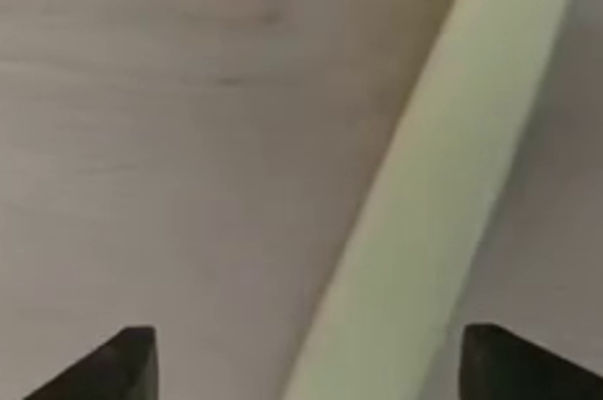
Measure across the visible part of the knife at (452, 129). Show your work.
Real span: about 1.5 cm
Endpoints: (405, 112), (514, 153)
Apparent span = sqrt((514 - 405)^2 + (153 - 112)^2) = 116 px
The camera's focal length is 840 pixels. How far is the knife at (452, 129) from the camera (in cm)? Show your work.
Distance = focal length * real span / apparent span = 840 * 1.5 / 116 = 10.9 cm
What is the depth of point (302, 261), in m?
0.133
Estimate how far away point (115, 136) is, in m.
0.130
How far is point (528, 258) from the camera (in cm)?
12.3
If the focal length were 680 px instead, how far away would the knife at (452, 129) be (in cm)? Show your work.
Distance = focal length * real span / apparent span = 680 * 1.5 / 116 = 8.8 cm
